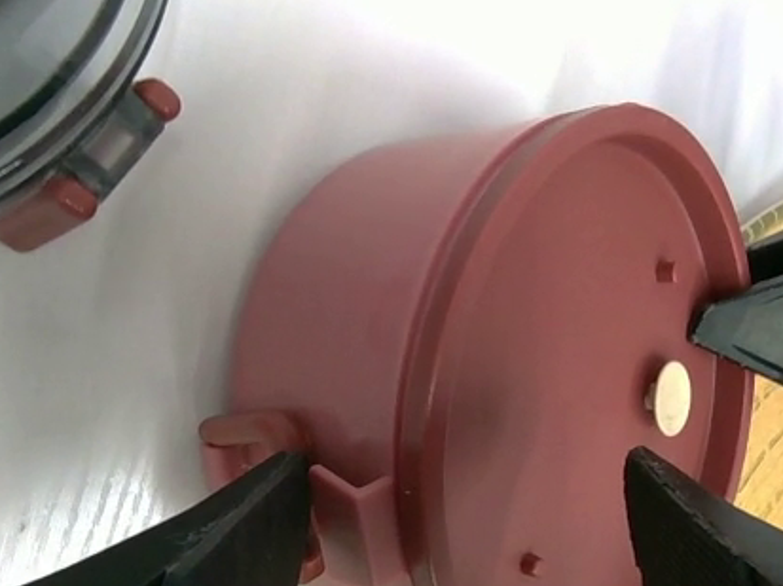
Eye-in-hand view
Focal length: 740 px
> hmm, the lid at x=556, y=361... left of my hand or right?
right
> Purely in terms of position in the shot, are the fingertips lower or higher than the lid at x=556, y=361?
lower
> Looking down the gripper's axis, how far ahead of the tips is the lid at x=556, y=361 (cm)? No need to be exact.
3 centimetres
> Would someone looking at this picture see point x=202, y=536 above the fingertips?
no
